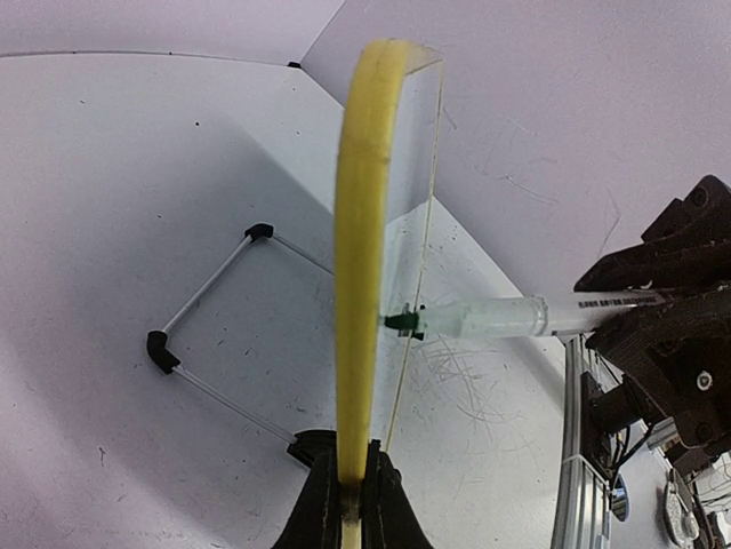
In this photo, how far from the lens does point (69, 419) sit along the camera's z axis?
0.470ft

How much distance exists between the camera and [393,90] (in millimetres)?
47

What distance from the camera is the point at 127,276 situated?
214mm

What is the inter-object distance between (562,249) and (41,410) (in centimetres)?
68.5

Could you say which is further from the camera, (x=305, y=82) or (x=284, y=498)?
(x=305, y=82)

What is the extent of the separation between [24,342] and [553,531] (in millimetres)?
456

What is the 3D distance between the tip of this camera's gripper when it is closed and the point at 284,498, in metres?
0.129

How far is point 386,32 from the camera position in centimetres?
62.2

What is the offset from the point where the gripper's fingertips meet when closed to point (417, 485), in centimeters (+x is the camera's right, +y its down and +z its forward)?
(4.4, 10.5, 15.4)

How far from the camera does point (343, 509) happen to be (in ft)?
0.260

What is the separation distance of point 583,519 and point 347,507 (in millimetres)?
401

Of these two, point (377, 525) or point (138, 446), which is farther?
point (138, 446)

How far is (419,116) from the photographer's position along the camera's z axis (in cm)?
63.9

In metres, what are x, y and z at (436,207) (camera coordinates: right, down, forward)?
(0.132, -0.097, 0.619)

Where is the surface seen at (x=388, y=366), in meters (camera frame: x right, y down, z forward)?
(0.027, 0.081, 0.311)

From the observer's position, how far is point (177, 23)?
1.397 ft

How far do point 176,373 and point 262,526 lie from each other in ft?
0.319

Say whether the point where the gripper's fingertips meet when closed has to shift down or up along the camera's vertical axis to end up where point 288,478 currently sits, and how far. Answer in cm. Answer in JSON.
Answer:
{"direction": "down", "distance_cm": 6.9}

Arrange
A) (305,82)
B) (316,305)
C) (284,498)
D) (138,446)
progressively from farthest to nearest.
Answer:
(305,82), (316,305), (284,498), (138,446)

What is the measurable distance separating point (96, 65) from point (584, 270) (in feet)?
2.470

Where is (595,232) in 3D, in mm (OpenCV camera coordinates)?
(396, -57, 558)

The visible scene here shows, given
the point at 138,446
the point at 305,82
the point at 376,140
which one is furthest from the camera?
the point at 305,82

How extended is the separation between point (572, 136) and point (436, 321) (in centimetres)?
60.0

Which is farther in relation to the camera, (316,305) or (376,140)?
(316,305)

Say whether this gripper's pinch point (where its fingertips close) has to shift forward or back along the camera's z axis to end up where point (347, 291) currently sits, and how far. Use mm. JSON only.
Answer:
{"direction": "back", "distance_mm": 38}

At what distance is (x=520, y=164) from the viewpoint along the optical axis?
58.9cm

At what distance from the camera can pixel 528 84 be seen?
1.777 ft
